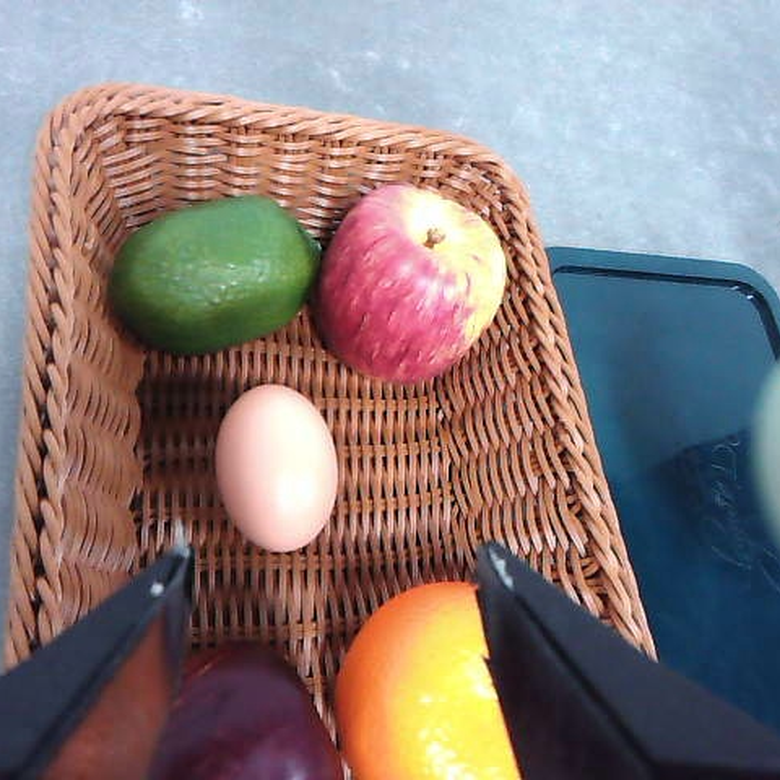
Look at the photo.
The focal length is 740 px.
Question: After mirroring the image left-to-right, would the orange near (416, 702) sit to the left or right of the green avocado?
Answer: Left.

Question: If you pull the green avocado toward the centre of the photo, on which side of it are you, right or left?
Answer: Right.

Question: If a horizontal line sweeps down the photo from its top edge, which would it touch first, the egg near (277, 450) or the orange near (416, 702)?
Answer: The egg.

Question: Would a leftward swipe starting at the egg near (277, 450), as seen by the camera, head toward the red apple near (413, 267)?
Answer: No.

